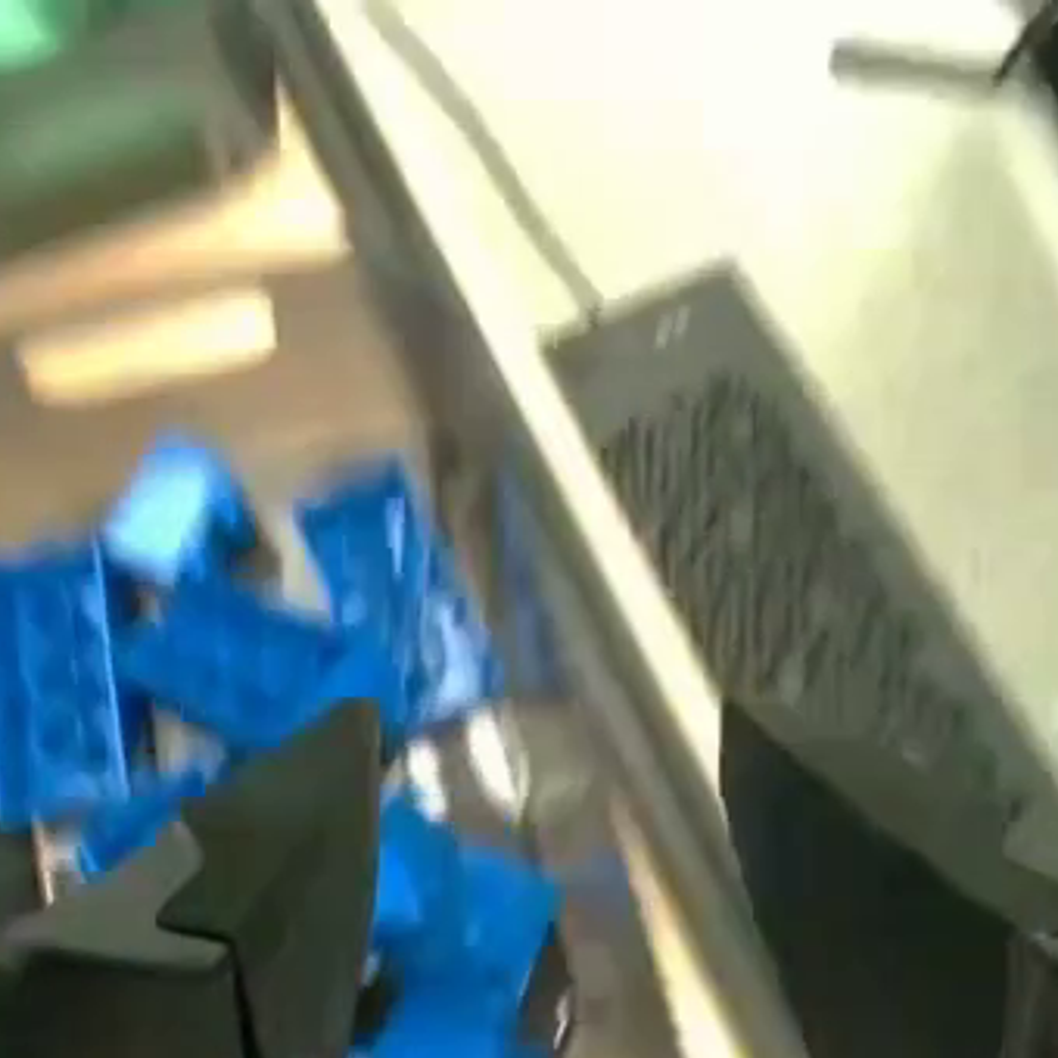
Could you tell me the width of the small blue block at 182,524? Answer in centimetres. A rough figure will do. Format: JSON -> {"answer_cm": 3}
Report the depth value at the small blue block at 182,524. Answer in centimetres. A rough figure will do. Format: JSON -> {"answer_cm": 24}
